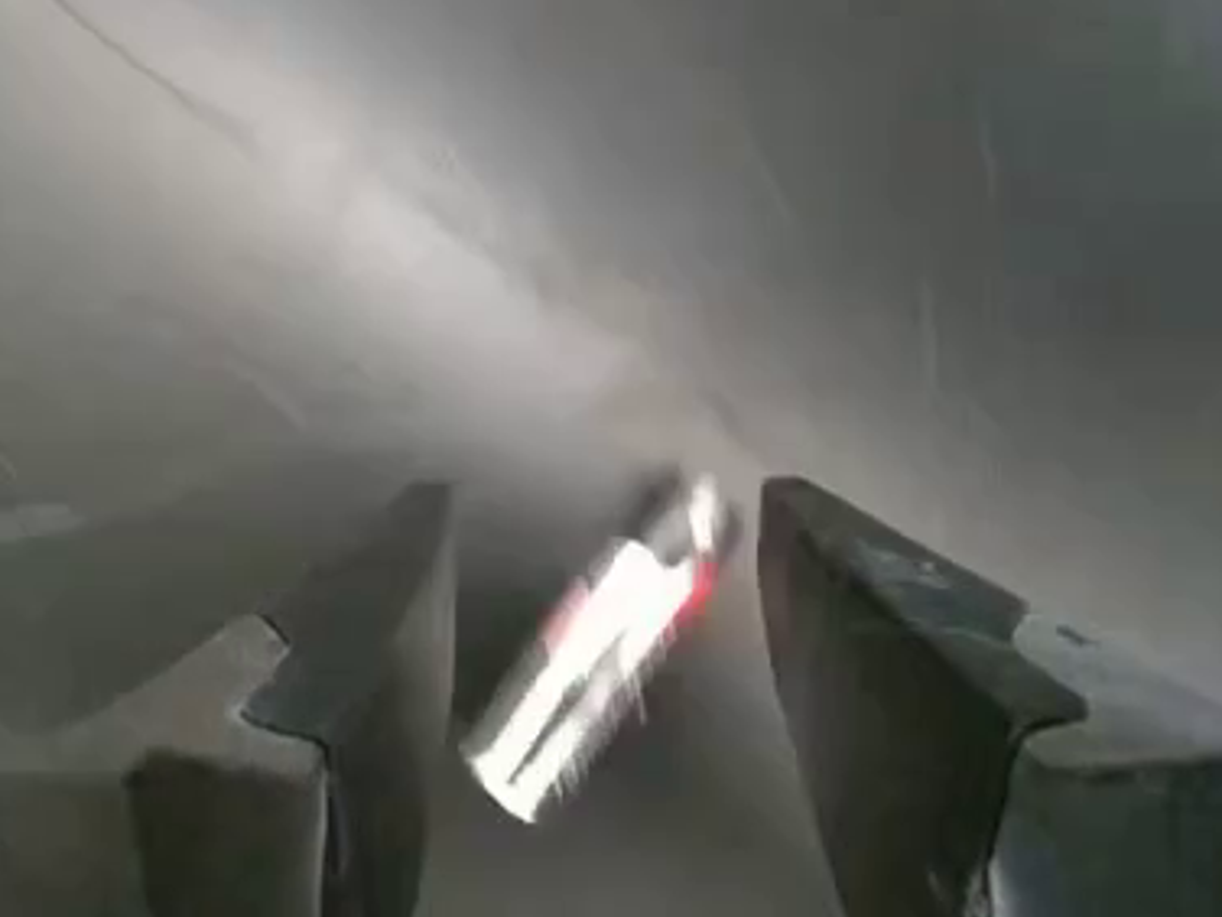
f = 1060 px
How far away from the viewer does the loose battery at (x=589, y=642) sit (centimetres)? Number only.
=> 15.5
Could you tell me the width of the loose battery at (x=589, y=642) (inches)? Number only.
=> 0.7
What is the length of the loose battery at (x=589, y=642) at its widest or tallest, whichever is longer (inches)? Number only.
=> 2.2
